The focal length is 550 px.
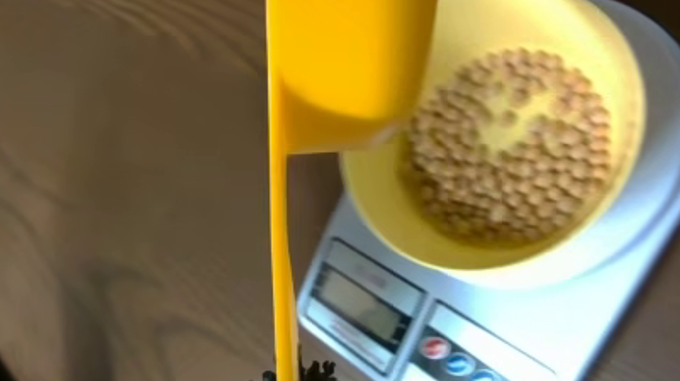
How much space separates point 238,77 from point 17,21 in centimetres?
39.1

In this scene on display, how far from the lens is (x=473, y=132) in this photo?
0.269m

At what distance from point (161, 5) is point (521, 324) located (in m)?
0.399

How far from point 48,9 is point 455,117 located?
0.529 metres

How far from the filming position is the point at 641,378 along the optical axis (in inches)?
10.09

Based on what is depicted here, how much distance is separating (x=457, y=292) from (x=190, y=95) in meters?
0.277

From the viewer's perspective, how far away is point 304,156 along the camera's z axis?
37.5cm

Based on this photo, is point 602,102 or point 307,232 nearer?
point 602,102

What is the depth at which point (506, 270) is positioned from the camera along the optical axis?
213 millimetres

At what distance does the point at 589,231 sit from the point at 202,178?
280mm

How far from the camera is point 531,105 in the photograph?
25.8cm

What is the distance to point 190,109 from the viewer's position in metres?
0.445

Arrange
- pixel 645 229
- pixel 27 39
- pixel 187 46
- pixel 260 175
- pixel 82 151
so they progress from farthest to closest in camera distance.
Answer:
1. pixel 27 39
2. pixel 82 151
3. pixel 187 46
4. pixel 260 175
5. pixel 645 229

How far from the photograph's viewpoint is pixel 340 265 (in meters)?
0.324

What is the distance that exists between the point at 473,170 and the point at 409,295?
78mm

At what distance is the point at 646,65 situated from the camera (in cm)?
24.2

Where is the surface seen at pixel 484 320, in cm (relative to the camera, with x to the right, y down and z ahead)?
(7.0, 6.4, 27.4)

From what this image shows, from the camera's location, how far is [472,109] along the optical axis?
27.1 cm

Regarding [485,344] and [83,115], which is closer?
[485,344]

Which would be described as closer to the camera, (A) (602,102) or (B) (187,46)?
(A) (602,102)

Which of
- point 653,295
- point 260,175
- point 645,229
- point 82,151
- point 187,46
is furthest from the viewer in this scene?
point 82,151

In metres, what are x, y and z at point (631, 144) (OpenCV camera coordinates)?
(0.098, -0.015, 0.199)

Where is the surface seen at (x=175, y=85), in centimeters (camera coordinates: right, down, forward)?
(-13.9, -8.8, 45.8)
